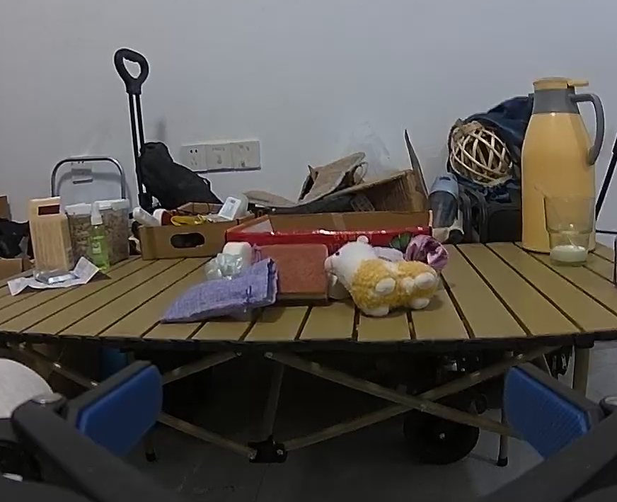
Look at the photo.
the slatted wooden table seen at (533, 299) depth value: 59.9 cm
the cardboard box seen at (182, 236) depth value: 102.6 cm
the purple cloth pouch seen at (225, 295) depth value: 59.9 cm
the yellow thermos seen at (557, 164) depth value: 80.9 cm
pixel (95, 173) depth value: 166.0 cm
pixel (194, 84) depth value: 157.5 cm
